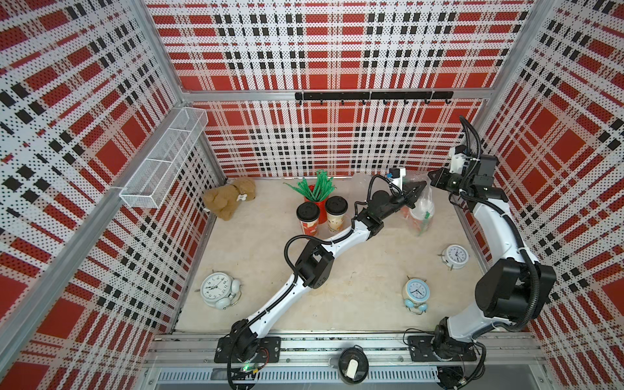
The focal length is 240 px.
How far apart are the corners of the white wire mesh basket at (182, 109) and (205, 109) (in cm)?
7.8
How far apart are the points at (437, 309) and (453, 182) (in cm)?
44.8
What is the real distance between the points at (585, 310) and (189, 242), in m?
1.297
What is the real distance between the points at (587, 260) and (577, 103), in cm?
41.0
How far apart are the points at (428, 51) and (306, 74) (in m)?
0.430
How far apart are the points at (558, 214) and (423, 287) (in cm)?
44.3
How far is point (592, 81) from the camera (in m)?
0.594
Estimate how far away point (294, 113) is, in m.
0.995
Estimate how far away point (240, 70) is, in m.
0.854
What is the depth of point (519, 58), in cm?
80.2
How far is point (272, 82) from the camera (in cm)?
89.0
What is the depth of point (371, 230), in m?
0.777
